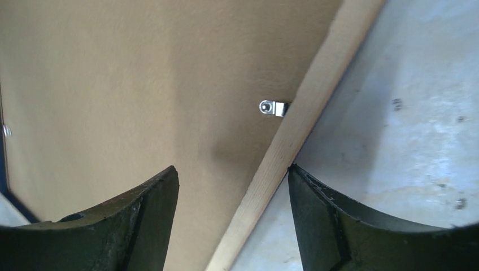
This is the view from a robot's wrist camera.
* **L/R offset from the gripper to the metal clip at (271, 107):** right: 23 millimeters
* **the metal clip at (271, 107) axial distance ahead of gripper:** 26 millimeters
